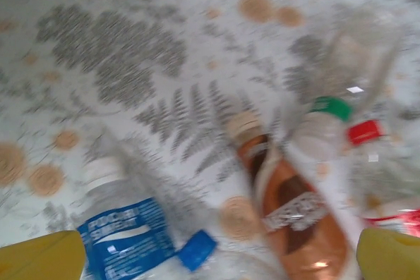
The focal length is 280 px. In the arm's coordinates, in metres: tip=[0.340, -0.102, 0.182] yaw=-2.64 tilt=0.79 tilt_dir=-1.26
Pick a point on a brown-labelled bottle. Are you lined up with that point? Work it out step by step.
Brown-labelled bottle: pixel (297, 233)
Spot straight below the gripper: (191, 238)
Gap right in the picture ≈ 0.077 m
Gap up in the picture ≈ 0.002 m
Picture right, in the arm's axes = (cos(yaw), sin(yaw)) = (cos(-2.64), sin(-2.64)) = (-0.877, -0.481)
Picture up, in the arm's axes = (-sin(yaw), cos(yaw)) = (0.481, -0.877)
Move = gap right * picture right + gap up * picture up = 0.077 * (-0.877, -0.481) + 0.002 * (0.481, -0.877) = (-0.067, -0.039) m
Target = tip + move = (0.340, -0.102) + (-0.067, -0.039) = (0.273, -0.141) m
Length of the move = sqrt((-0.067)^2 + (-0.039)^2) = 0.078 m
Lined up (within 0.02 m)? 0.078 >= 0.02, so no
